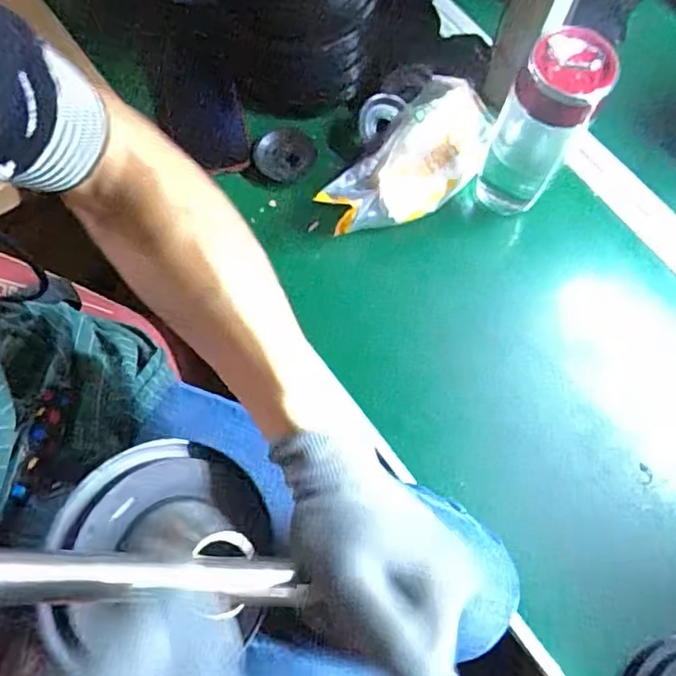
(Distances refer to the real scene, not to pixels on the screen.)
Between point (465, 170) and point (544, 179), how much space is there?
0.077 m

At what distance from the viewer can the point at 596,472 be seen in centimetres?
51.8

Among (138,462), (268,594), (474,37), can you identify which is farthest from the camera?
(474,37)

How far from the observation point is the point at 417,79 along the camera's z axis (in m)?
0.584

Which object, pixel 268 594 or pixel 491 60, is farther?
pixel 491 60

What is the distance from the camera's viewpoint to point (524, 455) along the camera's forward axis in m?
0.533

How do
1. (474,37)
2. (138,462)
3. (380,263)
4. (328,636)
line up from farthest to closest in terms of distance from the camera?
(474,37) > (380,263) > (328,636) > (138,462)

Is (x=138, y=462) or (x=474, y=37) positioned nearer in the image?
(x=138, y=462)

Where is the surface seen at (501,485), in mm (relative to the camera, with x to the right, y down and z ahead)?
(151, 136, 543)

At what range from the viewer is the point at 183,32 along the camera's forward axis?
23.69 inches

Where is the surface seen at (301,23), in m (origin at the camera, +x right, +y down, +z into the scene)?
(-0.033, -0.281, 0.523)

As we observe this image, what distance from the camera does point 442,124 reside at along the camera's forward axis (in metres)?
0.560

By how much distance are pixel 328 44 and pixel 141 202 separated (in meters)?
0.319

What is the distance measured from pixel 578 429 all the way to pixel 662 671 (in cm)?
19.0

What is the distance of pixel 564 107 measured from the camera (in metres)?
0.445

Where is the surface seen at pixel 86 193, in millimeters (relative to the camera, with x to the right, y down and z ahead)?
(-135, -77, 314)

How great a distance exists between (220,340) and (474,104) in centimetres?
42.0

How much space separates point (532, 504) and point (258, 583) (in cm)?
35.0

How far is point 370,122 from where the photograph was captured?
1.897 feet

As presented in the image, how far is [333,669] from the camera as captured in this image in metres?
0.393

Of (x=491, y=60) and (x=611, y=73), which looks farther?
(x=491, y=60)

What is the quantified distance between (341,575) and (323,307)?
0.337 metres

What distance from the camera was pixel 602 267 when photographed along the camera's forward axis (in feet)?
2.015
